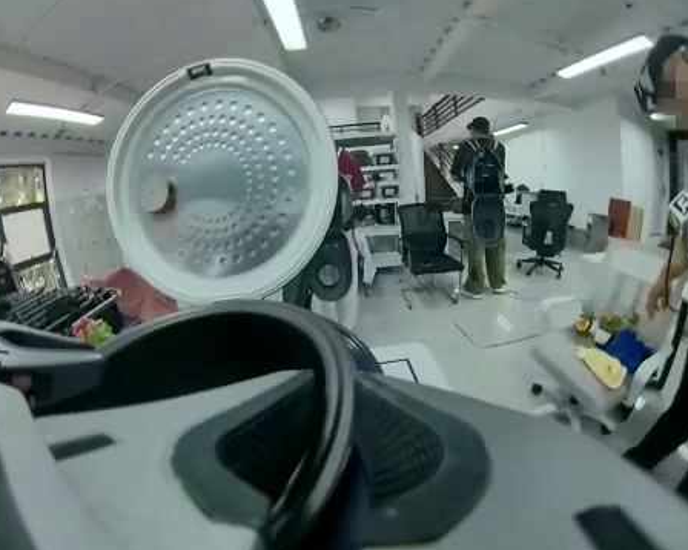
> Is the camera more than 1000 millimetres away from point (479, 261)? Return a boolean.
true
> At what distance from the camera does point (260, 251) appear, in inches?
9.4 inches
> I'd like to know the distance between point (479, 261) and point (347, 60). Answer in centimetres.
286.2 centimetres
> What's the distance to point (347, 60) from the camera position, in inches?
88.8 inches
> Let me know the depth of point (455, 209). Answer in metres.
2.731 metres
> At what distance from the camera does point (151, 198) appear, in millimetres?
199 millimetres
